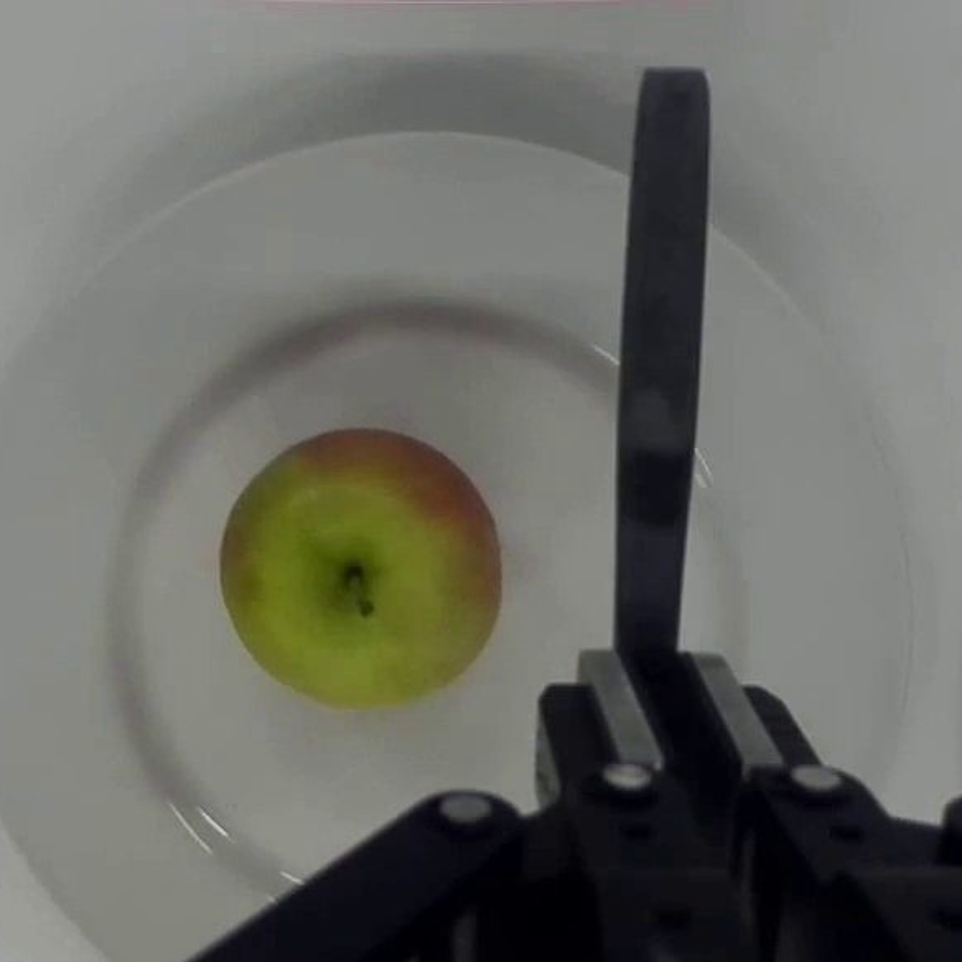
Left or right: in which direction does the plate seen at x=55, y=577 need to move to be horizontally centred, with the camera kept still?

Right

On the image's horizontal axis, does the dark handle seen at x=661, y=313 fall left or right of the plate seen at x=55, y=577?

Right

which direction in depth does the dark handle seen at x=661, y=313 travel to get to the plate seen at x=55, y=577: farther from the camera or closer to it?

Farther

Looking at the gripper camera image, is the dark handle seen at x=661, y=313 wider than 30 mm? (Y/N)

N

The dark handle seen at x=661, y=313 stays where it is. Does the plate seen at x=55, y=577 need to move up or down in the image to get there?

Up

